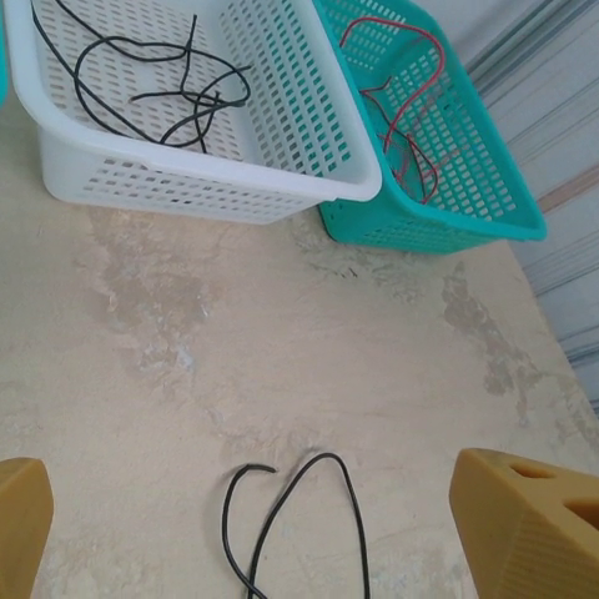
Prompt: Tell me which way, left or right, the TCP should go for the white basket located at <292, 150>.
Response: Compared with the jaws, the white basket located at <292, 150> is off to the right.

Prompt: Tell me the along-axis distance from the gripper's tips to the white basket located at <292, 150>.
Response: The remaining forward travel before the fingers are even with the white basket located at <292, 150> is 37.5 centimeters.

